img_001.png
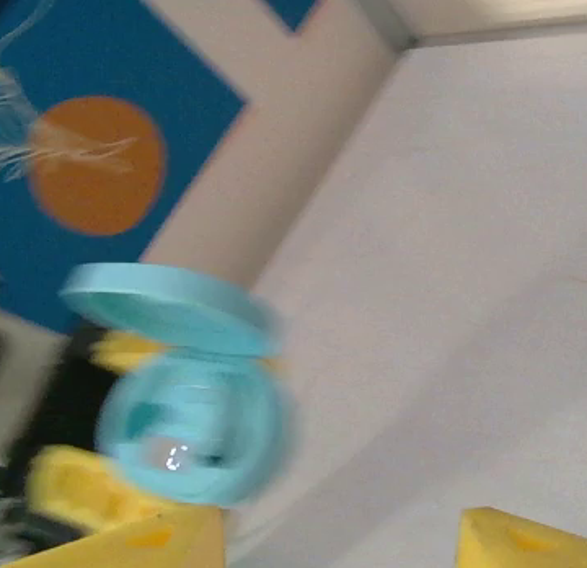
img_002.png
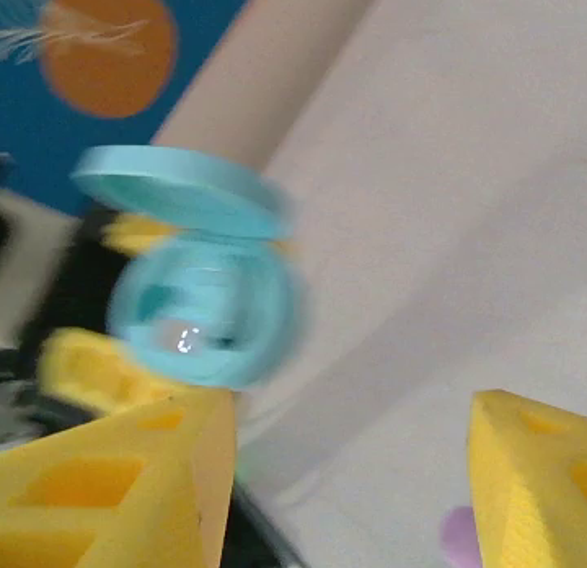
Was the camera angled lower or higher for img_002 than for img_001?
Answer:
lower
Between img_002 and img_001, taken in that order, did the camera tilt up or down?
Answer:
up
